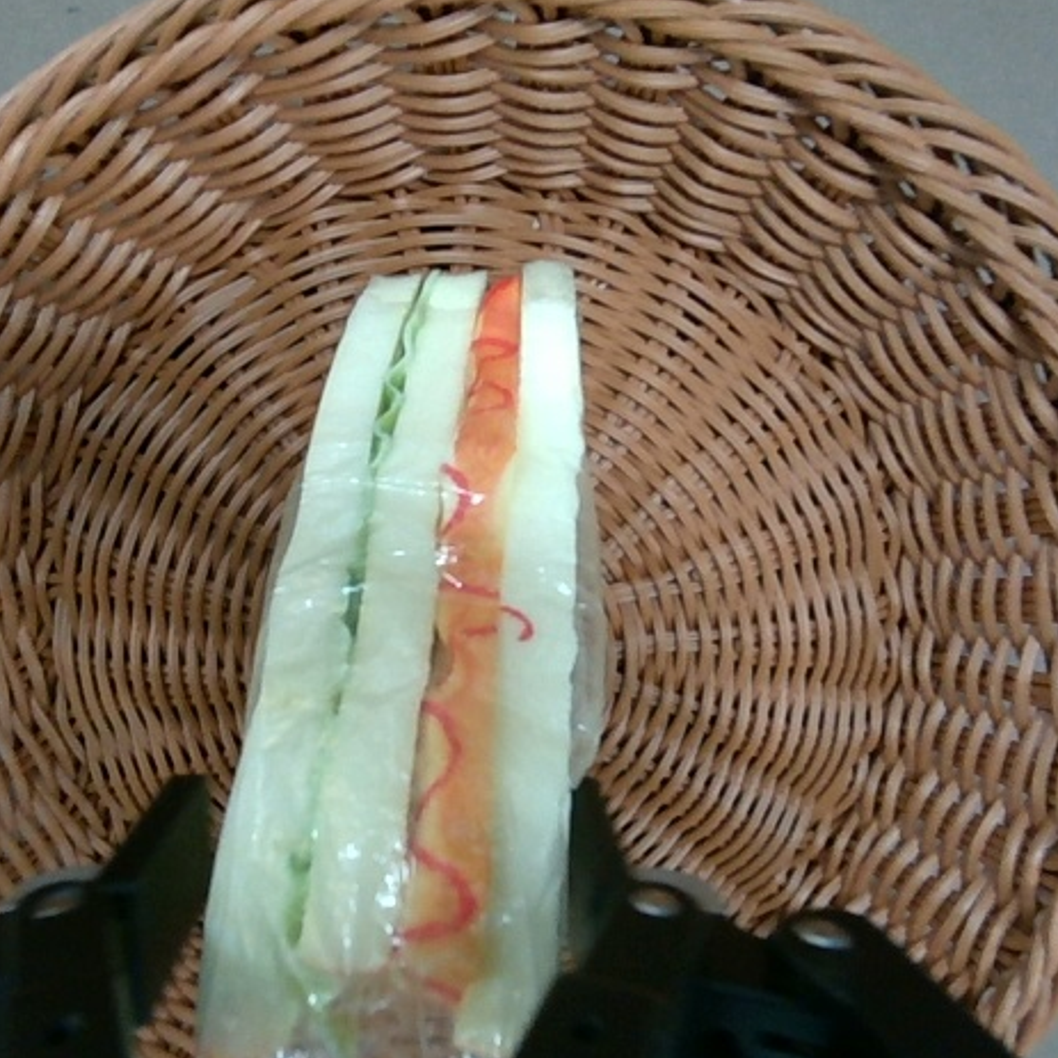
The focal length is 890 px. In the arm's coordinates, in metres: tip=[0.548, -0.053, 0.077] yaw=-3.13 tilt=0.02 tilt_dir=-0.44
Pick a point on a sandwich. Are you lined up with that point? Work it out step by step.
Sandwich: pixel (437, 659)
Where the gripper would land: (388, 814)
Gap right in the picture ≈ 0.010 m
Gap up in the picture ≈ 0.036 m
Picture right, in the arm's axes = (cos(yaw), sin(yaw)) = (cos(-3.13), sin(-3.13)) = (-1.000, -0.012)
Picture up, in the arm's axes = (-sin(yaw), cos(yaw)) = (0.012, -1.000)
Move = gap right · picture right + gap up · picture up = 0.010 · (-1.000, -0.012) + 0.036 · (0.012, -1.000) = (-0.010, -0.036) m
Target = tip + move = (0.548, -0.053) + (-0.010, -0.036) = (0.538, -0.089) m
Distance to move = √((-0.010)² + (-0.036)²) = 0.037 m
Lined up (within 0.02 m)? 0.037 ≥ 0.02, so no
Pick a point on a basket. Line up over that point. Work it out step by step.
Basket: pixel (860, 428)
Where the gripper would land: (388, 814)
Gap right in the picture ≈ 0.110 m
Gap up in the picture ≈ 0.067 m
Picture right, in the arm's axes = (cos(yaw), sin(yaw)) = (cos(-3.13), sin(-3.13)) = (-1.000, -0.012)
Picture up, in the arm's axes = (-sin(yaw), cos(yaw)) = (0.012, -1.000)
Move = gap right · picture right + gap up · picture up = 0.110 · (-1.000, -0.012) + 0.067 · (0.012, -1.000) = (-0.109, -0.068) m
Target = tip + move = (0.548, -0.053) + (-0.109, -0.068) = (0.439, -0.121) m
Distance to move = √((-0.109)² + (-0.068)²) = 0.128 m
Already lined up (within 0.02 m)? 0.128 ≥ 0.02, so no
